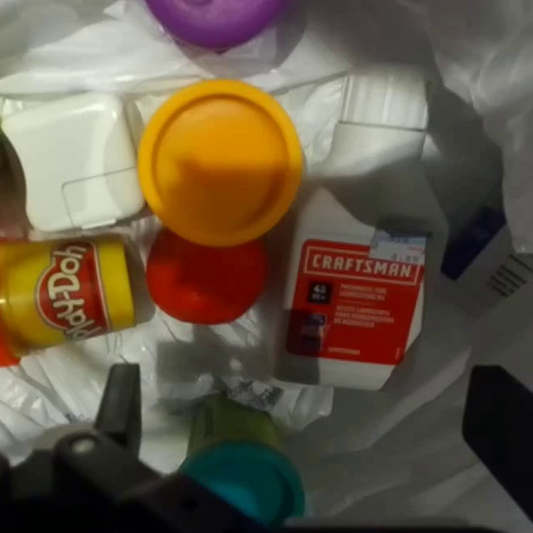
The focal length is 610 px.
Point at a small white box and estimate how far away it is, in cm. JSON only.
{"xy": [77, 162], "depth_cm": 21.2}
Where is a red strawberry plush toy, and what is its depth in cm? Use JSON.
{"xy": [207, 285], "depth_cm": 21.7}
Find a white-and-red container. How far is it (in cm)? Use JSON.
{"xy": [355, 302], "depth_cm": 22.1}
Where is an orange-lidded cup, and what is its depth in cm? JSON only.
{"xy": [219, 162], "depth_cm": 19.0}
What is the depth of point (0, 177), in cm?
22.0
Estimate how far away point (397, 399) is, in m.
0.230
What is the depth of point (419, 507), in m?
0.217
